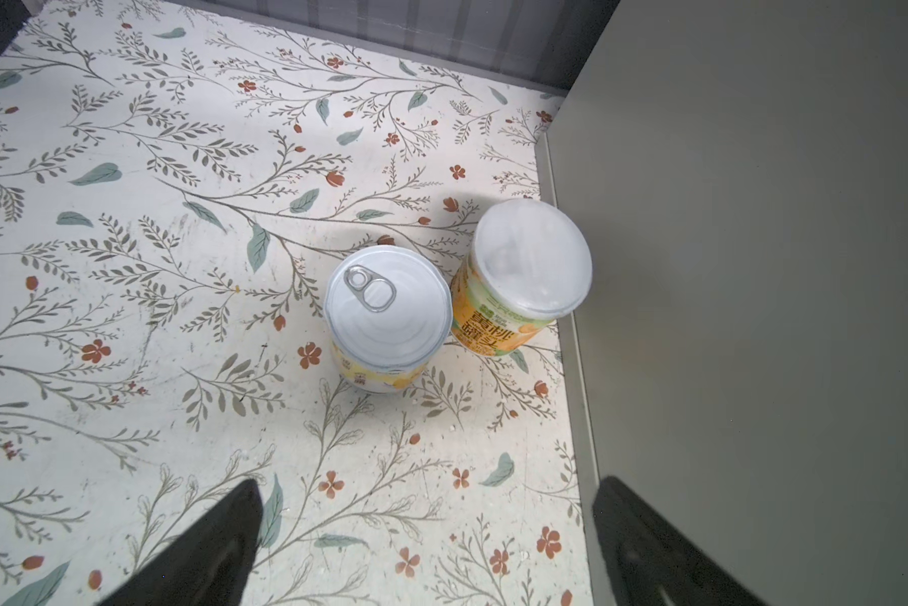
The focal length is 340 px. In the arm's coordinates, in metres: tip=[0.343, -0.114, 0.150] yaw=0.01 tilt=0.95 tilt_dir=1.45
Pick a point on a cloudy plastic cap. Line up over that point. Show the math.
Cloudy plastic cap: at (525, 262)
Spot straight below the gripper: (384, 493)
Error right in the image ≈ 0.070 m
Error up in the image ≈ 0.113 m
Image right, in the arm's axes = (cos(yaw), sin(yaw)) = (cos(0.01), sin(0.01)) = (1.000, 0.010)
Image up, in the arm's axes = (-sin(yaw), cos(yaw)) = (-0.010, 1.000)
Move = error right * image right + error up * image up = 0.070 * (1.000, 0.010) + 0.113 * (-0.010, 1.000) = (0.069, 0.114) m
Target = tip + move = (0.343, -0.114) + (0.069, 0.114) = (0.412, 0.000) m
Length of the move = sqrt(0.069^2 + 0.114^2) = 0.133 m
Lined up before moving (within 0.02 m)? 0.133 >= 0.02, so no
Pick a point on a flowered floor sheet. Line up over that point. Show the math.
Flowered floor sheet: at (100, 262)
Spot straight below the gripper: (384, 493)
Error right in the image ≈ -0.203 m
Error up in the image ≈ 0.134 m
Image right, in the arm's axes = (cos(yaw), sin(yaw)) = (cos(0.01), sin(0.01)) = (1.000, 0.010)
Image up, in the arm's axes = (-sin(yaw), cos(yaw)) = (-0.010, 1.000)
Move = error right * image right + error up * image up = -0.203 * (1.000, 0.010) + 0.134 * (-0.010, 1.000) = (-0.204, 0.132) m
Target = tip + move = (0.343, -0.114) + (-0.204, 0.132) = (0.139, 0.018) m
Length of the move = sqrt((-0.204)^2 + 0.132^2) = 0.243 m
Lined up before moving (within 0.02 m)? 0.243 >= 0.02, so no
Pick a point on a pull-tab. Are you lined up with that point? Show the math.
Pull-tab: at (379, 294)
Spot straight below the gripper: (384, 493)
Error right in the image ≈ -0.013 m
Error up in the image ≈ 0.098 m
Image right, in the arm's axes = (cos(yaw), sin(yaw)) = (cos(0.01), sin(0.01)) = (1.000, 0.010)
Image up, in the arm's axes = (-sin(yaw), cos(yaw)) = (-0.010, 1.000)
Move = error right * image right + error up * image up = -0.013 * (1.000, 0.010) + 0.098 * (-0.010, 1.000) = (-0.014, 0.098) m
Target = tip + move = (0.343, -0.114) + (-0.014, 0.098) = (0.329, -0.016) m
Length of the move = sqrt((-0.014)^2 + 0.098^2) = 0.099 m
Lined up (within 0.02 m)? 0.099 >= 0.02, so no
